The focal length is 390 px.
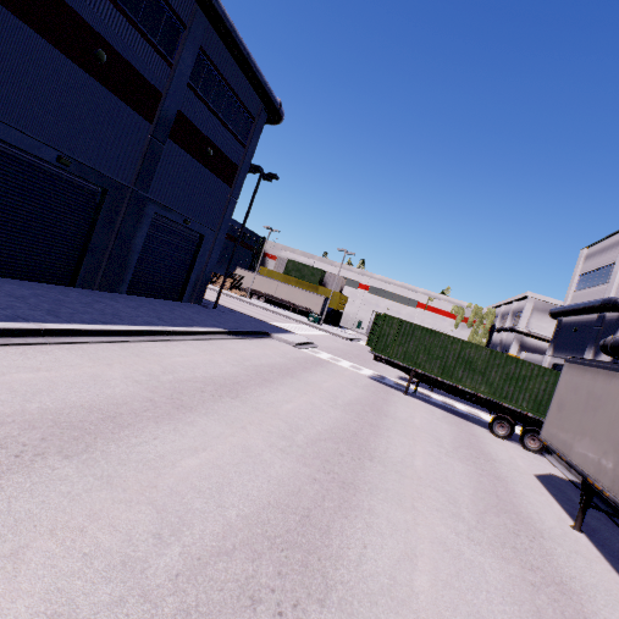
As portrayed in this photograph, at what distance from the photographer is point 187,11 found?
17.0m

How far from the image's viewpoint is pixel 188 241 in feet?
77.1

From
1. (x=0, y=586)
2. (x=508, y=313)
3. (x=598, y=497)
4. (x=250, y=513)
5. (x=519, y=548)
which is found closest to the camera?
(x=0, y=586)

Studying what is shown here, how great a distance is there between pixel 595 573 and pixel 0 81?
19326mm

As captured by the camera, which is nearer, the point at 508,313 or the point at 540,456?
the point at 540,456

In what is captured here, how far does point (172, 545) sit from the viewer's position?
450 centimetres

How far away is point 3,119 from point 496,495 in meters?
17.8

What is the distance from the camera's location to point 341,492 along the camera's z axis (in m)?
7.15

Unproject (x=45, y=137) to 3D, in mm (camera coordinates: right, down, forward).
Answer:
(-9163, -6001, 13415)

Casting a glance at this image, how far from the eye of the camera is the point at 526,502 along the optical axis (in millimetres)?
10137

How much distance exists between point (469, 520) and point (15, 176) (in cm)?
1676

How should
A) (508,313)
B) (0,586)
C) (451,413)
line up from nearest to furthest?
(0,586) → (451,413) → (508,313)

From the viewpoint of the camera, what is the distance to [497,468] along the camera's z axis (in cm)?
1241

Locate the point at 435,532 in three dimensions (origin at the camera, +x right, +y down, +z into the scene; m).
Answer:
(2.17, 3.83, 6.88)

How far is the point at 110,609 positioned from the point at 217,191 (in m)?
23.0

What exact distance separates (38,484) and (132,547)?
1462 mm

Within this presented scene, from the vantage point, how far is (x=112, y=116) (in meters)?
15.5

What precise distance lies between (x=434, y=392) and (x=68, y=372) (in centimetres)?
2165

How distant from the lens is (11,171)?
43.1 ft

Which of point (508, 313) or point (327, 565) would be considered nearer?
point (327, 565)

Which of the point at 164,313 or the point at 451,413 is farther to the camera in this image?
the point at 451,413

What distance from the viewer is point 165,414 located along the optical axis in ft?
25.7

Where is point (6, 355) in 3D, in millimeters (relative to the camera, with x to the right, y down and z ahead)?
(-6110, 924, 7990)
